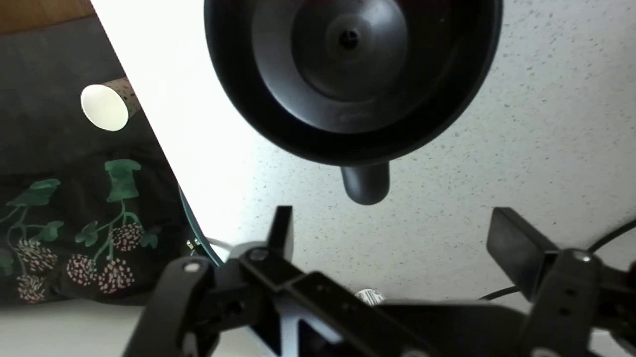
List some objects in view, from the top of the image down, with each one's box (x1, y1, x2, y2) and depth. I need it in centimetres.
black pan: [205, 0, 502, 204], 17.1 cm
paper cup: [80, 77, 141, 131], 66.9 cm
black floral fabric bag: [0, 143, 189, 305], 74.3 cm

